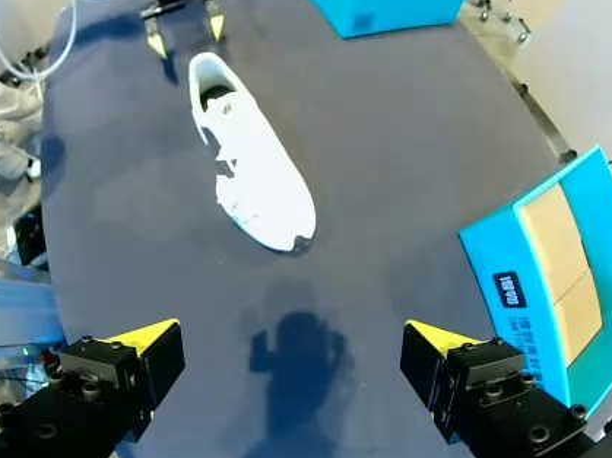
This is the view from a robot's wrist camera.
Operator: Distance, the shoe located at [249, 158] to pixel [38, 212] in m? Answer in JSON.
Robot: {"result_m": 1.023}
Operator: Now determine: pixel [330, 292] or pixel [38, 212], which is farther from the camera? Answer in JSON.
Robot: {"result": "pixel [38, 212]"}
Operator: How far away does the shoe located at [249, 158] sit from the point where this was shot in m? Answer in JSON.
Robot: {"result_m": 0.368}
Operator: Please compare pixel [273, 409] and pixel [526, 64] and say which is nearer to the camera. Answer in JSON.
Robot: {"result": "pixel [273, 409]"}
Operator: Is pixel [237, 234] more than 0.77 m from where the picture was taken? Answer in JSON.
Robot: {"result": false}
